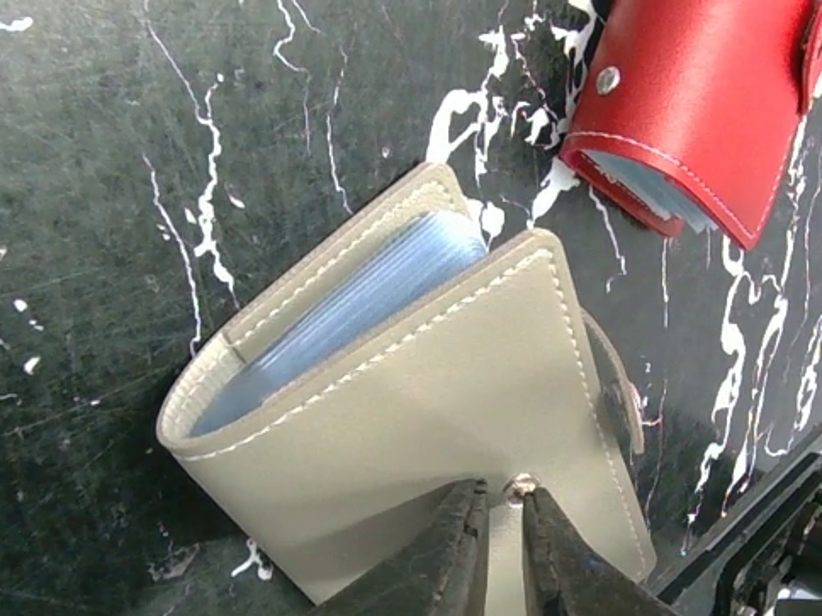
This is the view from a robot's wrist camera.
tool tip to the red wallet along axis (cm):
8.4
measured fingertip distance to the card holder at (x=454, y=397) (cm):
3.0
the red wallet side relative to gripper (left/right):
right
